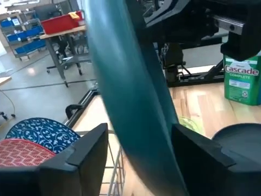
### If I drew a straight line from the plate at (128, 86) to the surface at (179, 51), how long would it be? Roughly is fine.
Around 0.6 meters.

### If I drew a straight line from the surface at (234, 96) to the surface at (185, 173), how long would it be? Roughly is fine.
Around 0.6 meters.

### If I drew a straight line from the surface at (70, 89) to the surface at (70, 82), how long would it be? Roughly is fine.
Around 0.3 meters.

